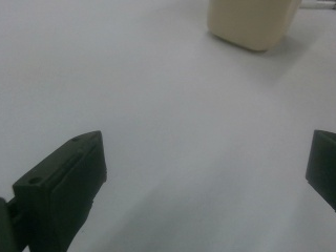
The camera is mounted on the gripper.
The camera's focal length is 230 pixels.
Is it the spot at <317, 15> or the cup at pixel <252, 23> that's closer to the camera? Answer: Should be the cup at pixel <252, 23>.
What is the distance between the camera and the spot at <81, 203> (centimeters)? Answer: Its depth is about 7.5 cm.
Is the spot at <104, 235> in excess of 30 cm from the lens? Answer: No.
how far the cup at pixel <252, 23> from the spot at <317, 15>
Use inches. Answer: My estimate is 6.5 in.
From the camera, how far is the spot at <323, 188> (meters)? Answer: Somewhere near 0.081 m.
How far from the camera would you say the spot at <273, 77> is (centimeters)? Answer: Depth: 21.0 cm.
